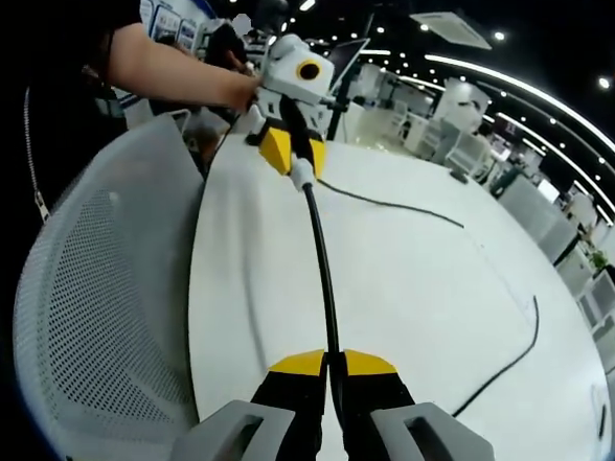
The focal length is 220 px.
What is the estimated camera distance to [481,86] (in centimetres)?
268.5

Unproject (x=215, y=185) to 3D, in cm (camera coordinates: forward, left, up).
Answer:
(38.4, 17.1, 8.5)

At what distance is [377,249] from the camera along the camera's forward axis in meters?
0.33

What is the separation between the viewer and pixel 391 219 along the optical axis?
41.0cm

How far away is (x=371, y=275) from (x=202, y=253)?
0.745 ft

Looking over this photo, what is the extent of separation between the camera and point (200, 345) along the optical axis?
0.17 m

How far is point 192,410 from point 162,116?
0.40 meters

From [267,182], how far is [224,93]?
0.634 ft

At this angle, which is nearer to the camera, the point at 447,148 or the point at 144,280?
the point at 144,280

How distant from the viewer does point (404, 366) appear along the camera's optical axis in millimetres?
191

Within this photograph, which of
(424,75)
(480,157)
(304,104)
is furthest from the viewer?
(424,75)

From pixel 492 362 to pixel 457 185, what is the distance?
28.85 inches

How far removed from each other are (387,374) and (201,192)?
1.319ft

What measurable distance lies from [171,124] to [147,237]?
0.21 metres

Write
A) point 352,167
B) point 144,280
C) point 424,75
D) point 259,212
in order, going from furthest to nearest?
point 424,75, point 352,167, point 259,212, point 144,280

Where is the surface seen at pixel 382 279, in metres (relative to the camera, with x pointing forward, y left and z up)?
(0.285, -0.102, -0.067)

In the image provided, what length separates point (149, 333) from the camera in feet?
0.53

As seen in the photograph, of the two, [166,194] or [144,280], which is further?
[166,194]

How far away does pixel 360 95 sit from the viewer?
4406 mm

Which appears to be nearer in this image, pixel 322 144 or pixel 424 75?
pixel 322 144

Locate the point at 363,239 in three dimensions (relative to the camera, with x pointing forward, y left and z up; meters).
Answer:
(0.344, -0.089, -0.015)

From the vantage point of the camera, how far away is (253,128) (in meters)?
0.20

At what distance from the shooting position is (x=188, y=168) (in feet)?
1.13
